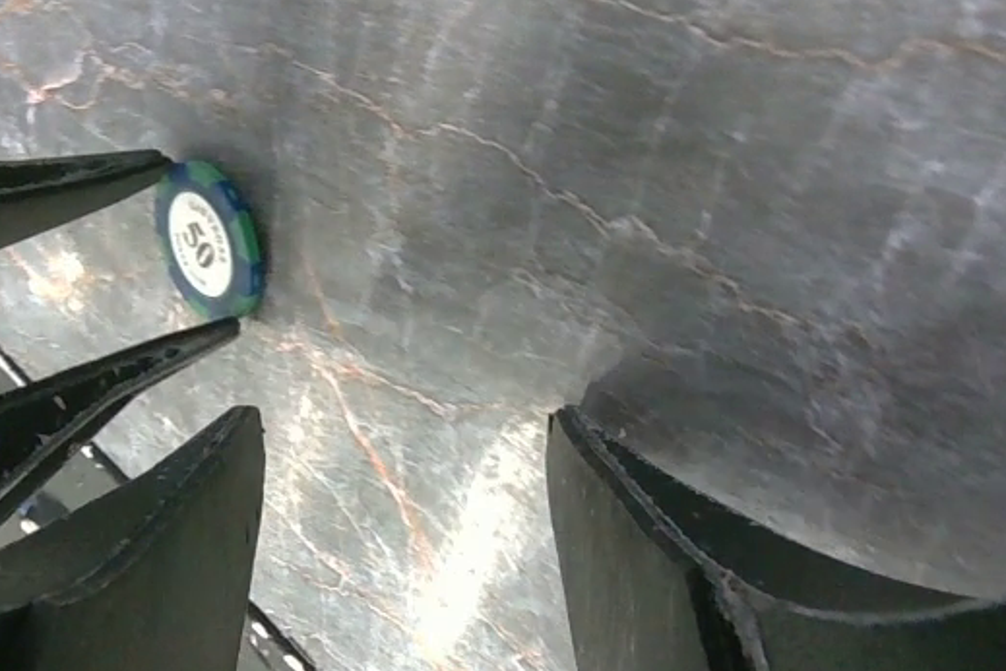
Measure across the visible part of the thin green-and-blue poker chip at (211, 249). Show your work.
Actual span ≈ 3.7 cm
Opposite edges: (189, 162), (228, 317)
Apparent span = √((228 - 189)² + (317 - 162)²) = 160 px
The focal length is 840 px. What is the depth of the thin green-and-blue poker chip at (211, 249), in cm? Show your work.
Depth = focal length × actual span / apparent span = 840 × 3.7 / 160 = 19.4 cm
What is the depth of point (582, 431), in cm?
12.7
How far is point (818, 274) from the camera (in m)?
0.118
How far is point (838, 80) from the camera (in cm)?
10.9
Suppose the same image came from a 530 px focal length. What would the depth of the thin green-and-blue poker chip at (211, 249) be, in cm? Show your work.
Depth = focal length × actual span / apparent span = 530 × 3.7 / 160 = 12.3 cm
